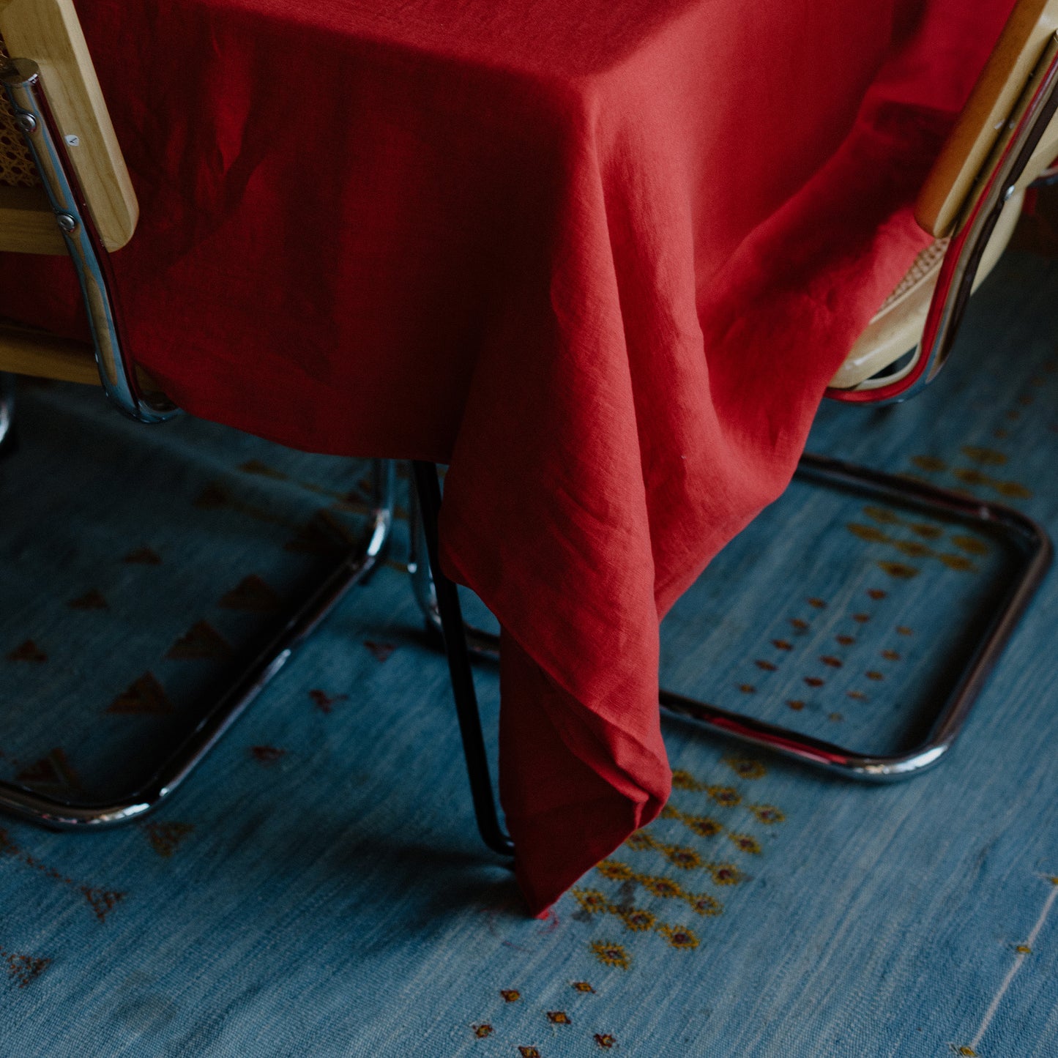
Length of the chair base tube at pixel (x=788, y=739) (longest side)? Roughly is fine.
Answer: 49 cm
The black metal table leg at pixel (x=459, y=671) — depth? Roughly is fine.
Answer: 129 cm
Please tell me the depth of the chair base tube at pixel (x=788, y=739) as seen from the camera. Roughly is fine.
Answer: 143 cm
